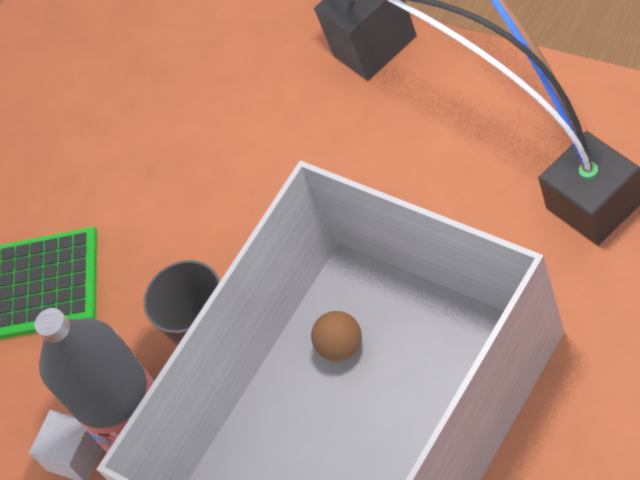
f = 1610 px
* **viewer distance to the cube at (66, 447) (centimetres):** 178
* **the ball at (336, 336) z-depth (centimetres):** 177
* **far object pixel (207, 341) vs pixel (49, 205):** pixel (49, 205)
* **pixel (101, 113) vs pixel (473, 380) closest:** pixel (473, 380)
